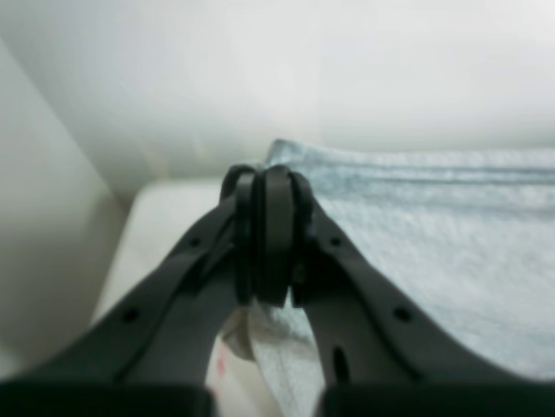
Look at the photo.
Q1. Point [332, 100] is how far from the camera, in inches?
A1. Approx. 21.6 inches.

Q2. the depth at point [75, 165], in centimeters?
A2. Approx. 65.9 centimeters.

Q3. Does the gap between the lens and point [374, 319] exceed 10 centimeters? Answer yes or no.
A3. No.

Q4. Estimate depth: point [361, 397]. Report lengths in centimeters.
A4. Approx. 4.0 centimeters.

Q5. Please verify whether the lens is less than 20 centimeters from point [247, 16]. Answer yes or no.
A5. No.

